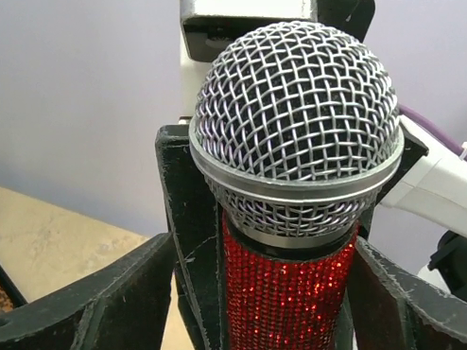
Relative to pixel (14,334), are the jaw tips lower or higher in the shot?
higher

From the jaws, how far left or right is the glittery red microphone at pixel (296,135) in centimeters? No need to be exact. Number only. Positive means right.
+1

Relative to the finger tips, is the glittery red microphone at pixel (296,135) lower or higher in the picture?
higher

